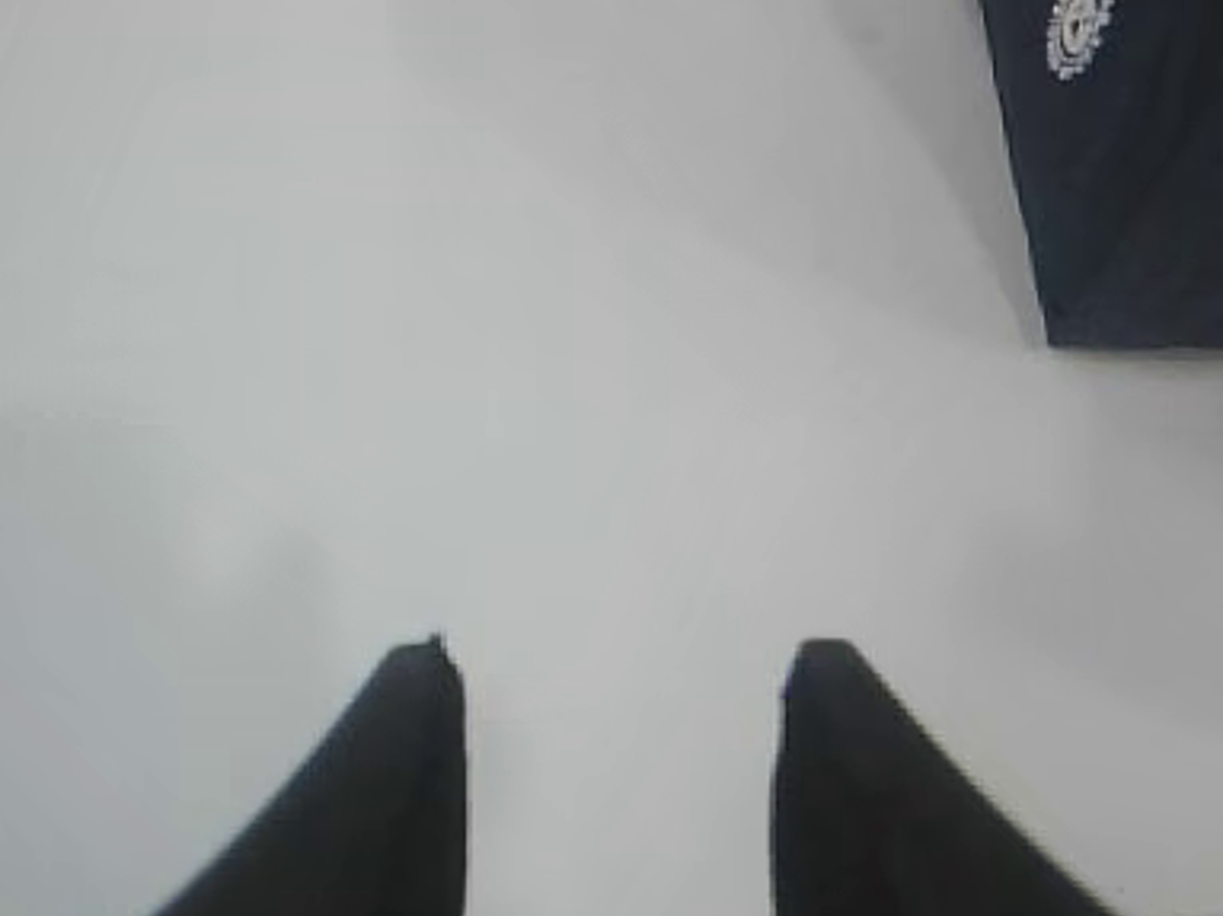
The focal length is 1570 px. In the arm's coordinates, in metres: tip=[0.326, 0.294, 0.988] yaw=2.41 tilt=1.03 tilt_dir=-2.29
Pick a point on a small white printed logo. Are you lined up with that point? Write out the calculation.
Small white printed logo: pixel (1077, 14)
Where the gripper would land if lowered vertically: below the image
Offset right in the image ≈ 0.129 m
Offset up in the image ≈ 0.297 m
Image right, in the arm's axes = (cos(yaw), sin(yaw)) = (cos(2.41), sin(2.41)) = (-0.744, 0.668)
Image up, in the arm's axes = (-sin(yaw), cos(yaw)) = (-0.668, -0.744)
Move = offset right × image right + offset up × image up = 0.129 × (-0.744, 0.668) + 0.297 × (-0.668, -0.744) = (-0.294, -0.135) m
Goal = tip + move = (0.326, 0.294) + (-0.294, -0.135) = (0.032, 0.159) m
Distance to move = √((-0.294)² + (-0.135)²) = 0.324 m
Lined up (within 0.02 m)? 0.324 ≥ 0.02, so no
